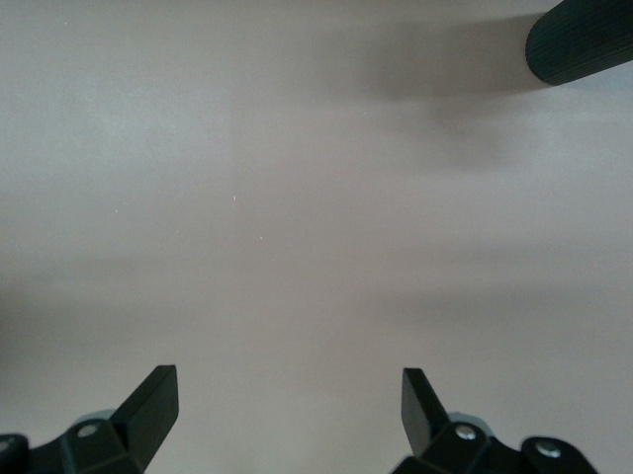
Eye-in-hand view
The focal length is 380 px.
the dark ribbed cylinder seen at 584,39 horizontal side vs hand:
right
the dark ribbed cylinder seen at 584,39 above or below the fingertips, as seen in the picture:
above
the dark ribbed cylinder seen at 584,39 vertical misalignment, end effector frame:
237 millimeters up
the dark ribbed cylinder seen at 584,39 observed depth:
388 millimeters
